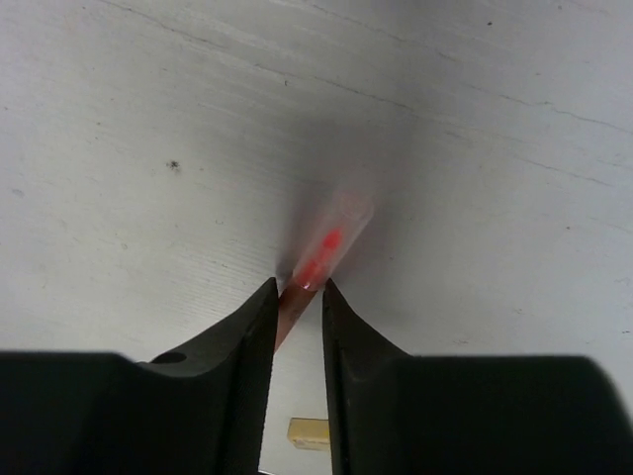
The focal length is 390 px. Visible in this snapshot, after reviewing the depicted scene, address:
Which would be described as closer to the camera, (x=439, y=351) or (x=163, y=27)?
(x=163, y=27)

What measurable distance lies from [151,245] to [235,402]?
0.096 metres

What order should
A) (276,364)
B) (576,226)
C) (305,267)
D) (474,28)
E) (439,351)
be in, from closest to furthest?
(474,28) → (576,226) → (305,267) → (439,351) → (276,364)

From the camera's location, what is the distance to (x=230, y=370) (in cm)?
7.0

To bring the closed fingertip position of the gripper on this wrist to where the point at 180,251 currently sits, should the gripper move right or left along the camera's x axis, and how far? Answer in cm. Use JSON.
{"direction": "left", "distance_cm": 4.6}

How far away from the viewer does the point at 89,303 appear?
19.2cm

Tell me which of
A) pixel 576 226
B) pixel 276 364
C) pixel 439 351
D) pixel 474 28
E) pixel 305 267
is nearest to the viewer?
pixel 474 28

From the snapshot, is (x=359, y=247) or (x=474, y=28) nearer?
(x=474, y=28)

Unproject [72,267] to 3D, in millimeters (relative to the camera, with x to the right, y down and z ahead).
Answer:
(-109, 11, 172)

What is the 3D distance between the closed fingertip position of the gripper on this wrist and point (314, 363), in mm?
65

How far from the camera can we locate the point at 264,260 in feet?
0.473

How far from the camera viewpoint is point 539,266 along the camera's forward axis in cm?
12.2

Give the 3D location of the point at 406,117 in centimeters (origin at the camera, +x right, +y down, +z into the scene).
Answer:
(2.2, -3.1, 9.5)

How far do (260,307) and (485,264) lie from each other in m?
0.073

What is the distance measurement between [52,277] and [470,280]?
184 mm

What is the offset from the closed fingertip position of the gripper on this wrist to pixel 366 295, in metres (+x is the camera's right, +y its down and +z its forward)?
(0.025, 0.003, -0.001)

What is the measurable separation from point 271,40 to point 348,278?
8.4cm

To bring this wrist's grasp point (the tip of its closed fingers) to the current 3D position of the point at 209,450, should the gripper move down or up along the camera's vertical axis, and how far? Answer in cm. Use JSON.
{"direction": "down", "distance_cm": 1.8}

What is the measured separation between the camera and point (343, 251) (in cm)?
13.0

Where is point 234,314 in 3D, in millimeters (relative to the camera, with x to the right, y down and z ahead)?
(-23, 20, 107)

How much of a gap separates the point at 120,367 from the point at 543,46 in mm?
94

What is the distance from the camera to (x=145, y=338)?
0.210 m

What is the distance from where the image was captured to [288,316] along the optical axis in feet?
0.508

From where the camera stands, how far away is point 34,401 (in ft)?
0.102

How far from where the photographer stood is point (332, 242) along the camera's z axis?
127 millimetres
